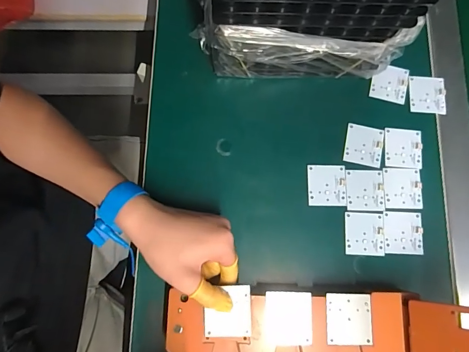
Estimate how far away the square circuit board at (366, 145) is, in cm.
41.7
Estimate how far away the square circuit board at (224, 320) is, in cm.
33.5
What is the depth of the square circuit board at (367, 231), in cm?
39.5
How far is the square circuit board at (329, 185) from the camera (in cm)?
40.7
